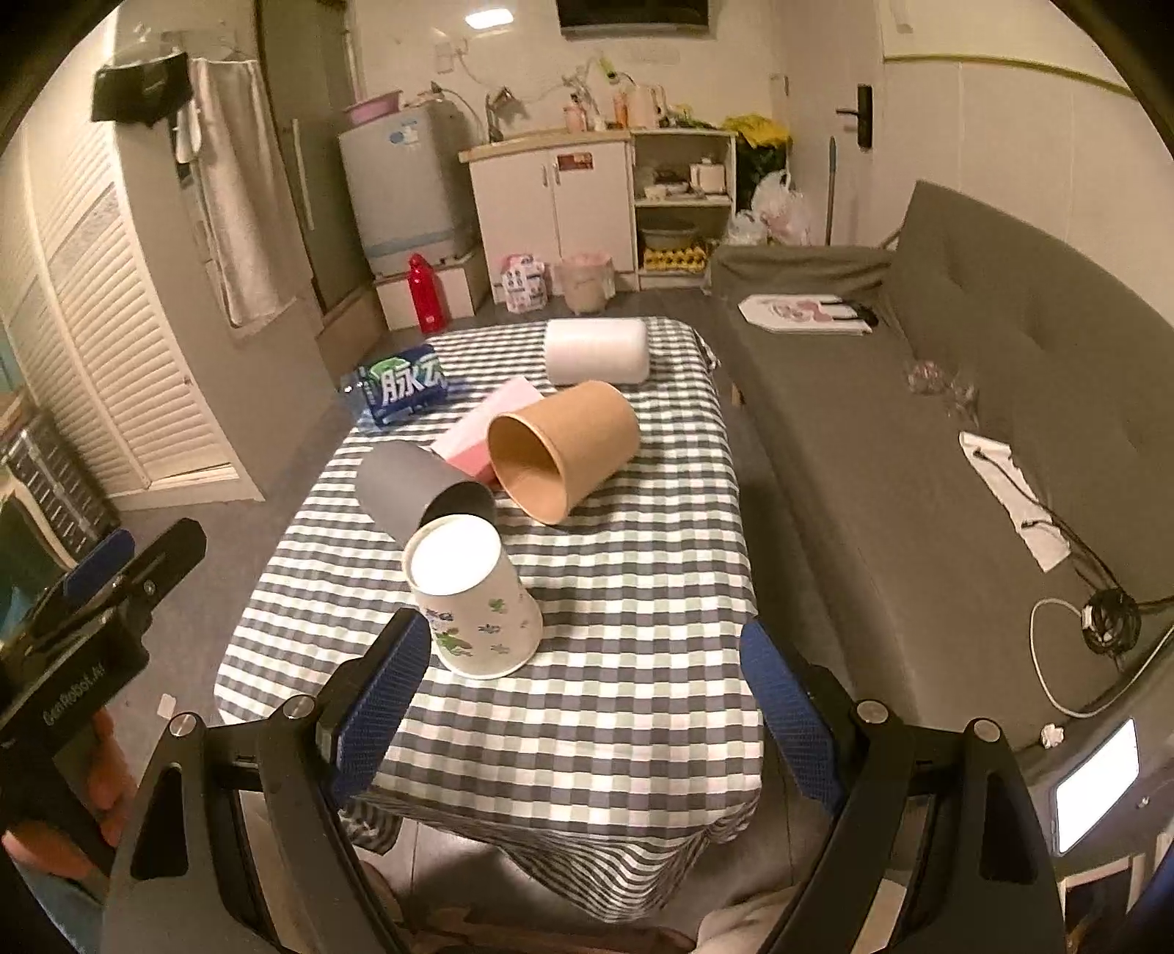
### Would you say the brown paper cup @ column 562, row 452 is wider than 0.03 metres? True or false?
true

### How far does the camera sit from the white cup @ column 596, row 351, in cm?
42.5 centimetres

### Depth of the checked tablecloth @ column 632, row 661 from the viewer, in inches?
9.9 inches

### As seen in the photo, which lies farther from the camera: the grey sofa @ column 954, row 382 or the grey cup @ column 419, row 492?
the grey sofa

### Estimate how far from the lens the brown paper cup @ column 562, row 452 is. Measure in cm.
28.5 centimetres

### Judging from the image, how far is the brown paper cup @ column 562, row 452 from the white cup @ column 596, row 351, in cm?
18.1 centimetres

